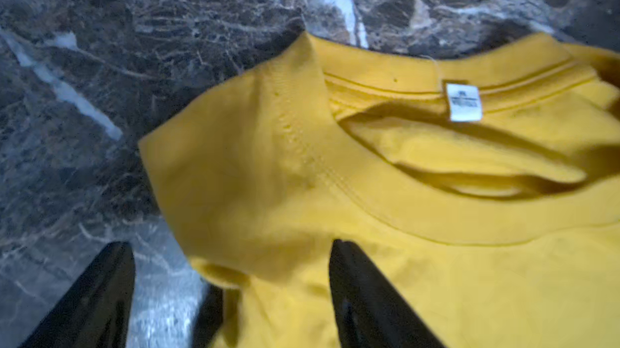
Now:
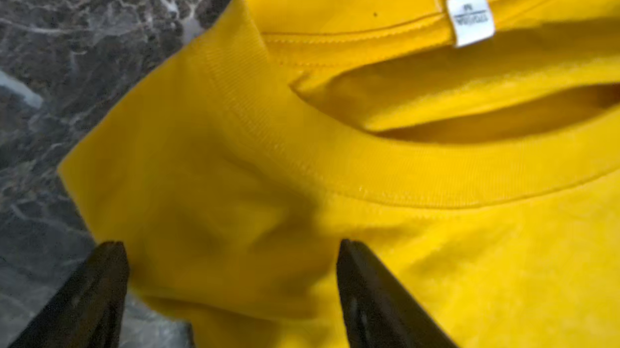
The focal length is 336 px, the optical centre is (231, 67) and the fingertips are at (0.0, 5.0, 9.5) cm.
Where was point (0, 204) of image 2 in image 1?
[69, 222]
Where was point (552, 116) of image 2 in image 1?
[507, 190]
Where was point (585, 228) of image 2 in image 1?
[512, 278]
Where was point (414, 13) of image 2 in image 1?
[422, 88]
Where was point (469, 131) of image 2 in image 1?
[453, 184]
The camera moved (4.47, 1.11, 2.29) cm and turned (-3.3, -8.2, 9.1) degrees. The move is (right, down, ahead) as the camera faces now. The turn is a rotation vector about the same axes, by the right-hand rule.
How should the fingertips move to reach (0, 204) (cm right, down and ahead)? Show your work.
Match in image 1: (69, 222)
Lens distortion: small
Without the rotation = (69, 222) rotated by (3.3, 8.2, -9.1) degrees = (150, 210)
Shift in x = 150 − 0 = 150 px
Pixels from centre = 150 − 231 = -81 px
Depth = (focal length × move right − pixels from centre × move ahead) ÷ shift = (336 × 4.47 − (-81) × 2.29) ÷ 150 = (1501.92 − (-185.49)) ÷ 150 = 1687.41 ÷ 150 = 11.2 cm
Right of the camera ≈ -7.7 cm
Down from the camera ≈ 4.3 cm
From the fingertips = (right, down, depth) − fingertips = (-7.7, 4.3, 11.2) − (0.0, 5.0, 9.5) = (-7.7, -0.7, 1.7) cm
Between the fingers? no
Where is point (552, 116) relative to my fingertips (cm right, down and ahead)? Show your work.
Match in image 1: (507, 190)
Lens distortion: small
Without the rotation = (507, 190) rotated by (3.3, 8.2, -9.1) degrees = (611, 130)
Shift in x = 611 − 552 = 59 px
Pixels from centre = 611 − 231 = 380 px
Depth = (focal length × move right − pixels from centre × move ahead) ÷ shift = (336 × 4.47 − 380 × 2.29) ÷ 59 = (1501.92 − 870.2) ÷ 59 = 631.72 ÷ 59 = 10.7 cm
Right of the camera = (x − centre x) × depth ÷ focal length = (552 − 231) × 10.7 ÷ 336 = 10.2 cm
Down from the camera = (y − centre y) × depth ÷ focal length = (116 − 67) × 10.7 ÷ 336 = 1.6 cm
From the fingertips = (right, down, depth) − fingertips = (10.2, 1.6, 10.7) − (0.0, 5.0, 9.5) = (10.2, -3.4, 1.2) cm
Between the fingers? no
